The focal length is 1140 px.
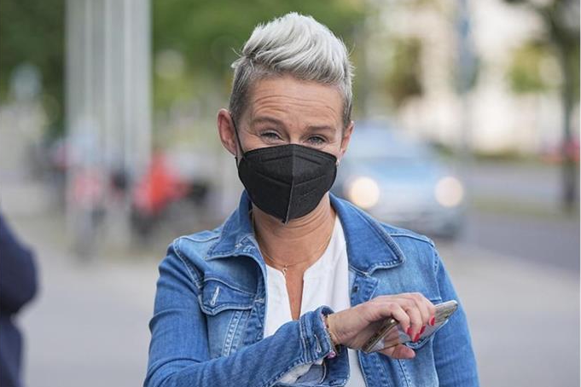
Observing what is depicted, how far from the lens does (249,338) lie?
2.16 metres

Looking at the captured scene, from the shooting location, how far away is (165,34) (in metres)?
19.8

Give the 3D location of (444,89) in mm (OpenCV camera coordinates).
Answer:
(6493, -4358, 48010)

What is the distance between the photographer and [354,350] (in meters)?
2.15

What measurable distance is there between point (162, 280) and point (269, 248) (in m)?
0.22

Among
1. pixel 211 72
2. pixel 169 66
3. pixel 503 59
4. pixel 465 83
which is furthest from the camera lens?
pixel 503 59

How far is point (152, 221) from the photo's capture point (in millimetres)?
15363

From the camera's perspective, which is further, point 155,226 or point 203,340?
point 155,226

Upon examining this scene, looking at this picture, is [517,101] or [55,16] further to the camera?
[517,101]

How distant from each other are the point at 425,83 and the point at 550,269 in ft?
111

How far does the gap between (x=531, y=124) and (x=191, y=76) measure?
39.8 m

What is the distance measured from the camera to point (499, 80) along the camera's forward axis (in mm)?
51144

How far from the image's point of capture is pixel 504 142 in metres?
56.4

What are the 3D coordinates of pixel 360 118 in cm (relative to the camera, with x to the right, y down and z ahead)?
(202, -218, 3296)

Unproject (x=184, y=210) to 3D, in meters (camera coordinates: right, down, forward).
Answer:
(-1.47, 0.24, 15.83)

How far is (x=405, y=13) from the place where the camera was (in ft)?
106

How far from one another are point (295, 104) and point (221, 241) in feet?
1.10

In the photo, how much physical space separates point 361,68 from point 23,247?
91.6 feet

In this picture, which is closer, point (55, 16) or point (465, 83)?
point (465, 83)

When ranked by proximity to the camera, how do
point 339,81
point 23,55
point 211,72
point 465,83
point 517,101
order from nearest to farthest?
point 339,81, point 465,83, point 211,72, point 23,55, point 517,101

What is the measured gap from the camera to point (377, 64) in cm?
3186

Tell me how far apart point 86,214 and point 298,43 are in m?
13.4

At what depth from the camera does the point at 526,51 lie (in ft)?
89.0
